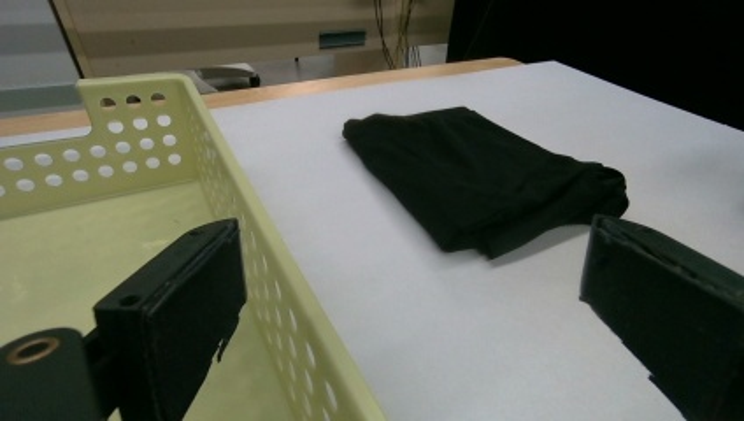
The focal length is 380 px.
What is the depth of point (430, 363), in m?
0.198
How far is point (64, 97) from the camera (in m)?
0.238
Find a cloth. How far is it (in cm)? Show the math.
Pixel: (478, 176)
Endpoints: (342, 133), (564, 224)
Size in pixels = sqrt((564 - 342)^2 + (224 - 133)^2) = 240 px
Physical size: about 20.5 cm
Depth = focal length * physical size / size in pixels = 380 * 20.5 / 240 = 32.5 cm
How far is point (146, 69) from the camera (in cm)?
122.1
